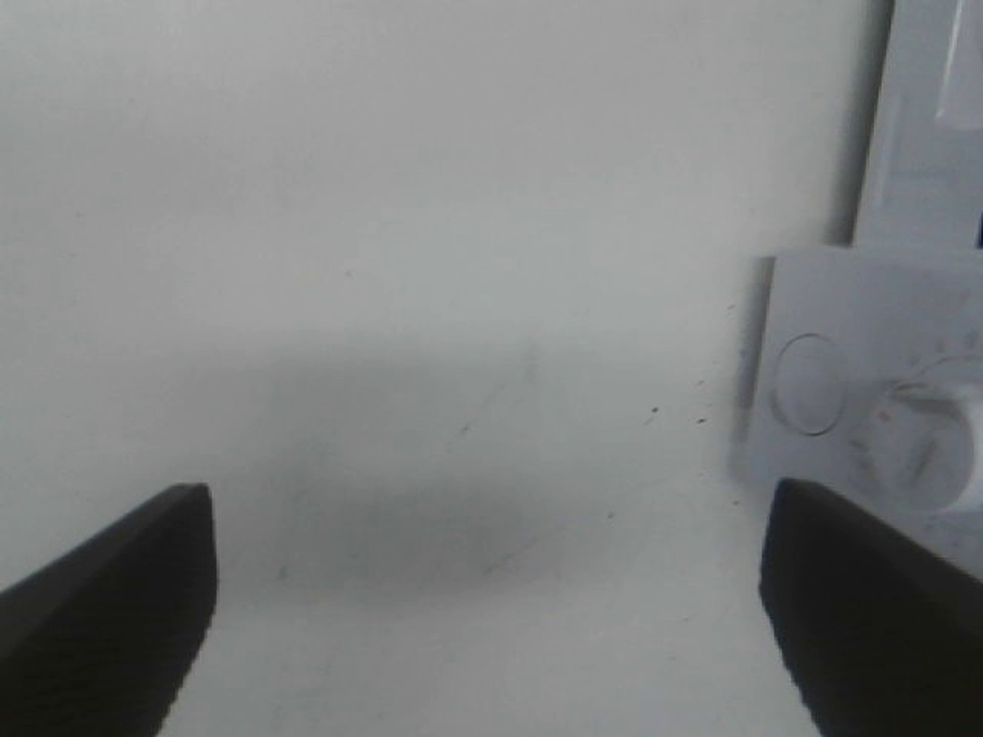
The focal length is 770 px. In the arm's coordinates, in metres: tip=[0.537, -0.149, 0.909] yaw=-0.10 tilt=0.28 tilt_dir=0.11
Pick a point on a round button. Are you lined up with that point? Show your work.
Round button: at (810, 380)
Spot straight below the gripper: (358, 294)
Offset right in the picture ≈ 0.159 m
Offset up in the picture ≈ -0.032 m
Picture right, in the arm's axes = (cos(yaw), sin(yaw)) = (cos(-0.10), sin(-0.10)) = (0.995, -0.100)
Picture up, in the arm's axes = (-sin(yaw), cos(yaw)) = (0.100, 0.995)
Move = offset right × picture right + offset up × picture up = 0.159 × (0.995, -0.100) + (-0.032) × (0.100, 0.995) = (0.155, -0.048) m
New position = tip + move = (0.537, -0.149) + (0.155, -0.048) = (0.692, -0.197) m
Distance to move = √(0.155² + (-0.048)²) = 0.162 m
Lined up (within 0.02 m)? 0.162 ≥ 0.02, so no
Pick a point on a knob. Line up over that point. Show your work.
Knob: at (926, 436)
Spot straight below the gripper: (358, 294)
Offset right in the picture ≈ 0.143 m
Offset up in the picture ≈ -0.023 m
Picture right, in the arm's axes = (cos(yaw), sin(yaw)) = (cos(-0.10), sin(-0.10)) = (0.995, -0.100)
Picture up, in the arm's axes = (-sin(yaw), cos(yaw)) = (0.100, 0.995)
Move = offset right × picture right + offset up × picture up = 0.143 × (0.995, -0.100) + (-0.023) × (0.100, 0.995) = (0.140, -0.037) m
New position = tip + move = (0.537, -0.149) + (0.140, -0.037) = (0.677, -0.186) m
Distance to move = √(0.140² + (-0.037)²) = 0.145 m
Lined up before moving (within 0.02 m)? 0.145 ≥ 0.02, so no
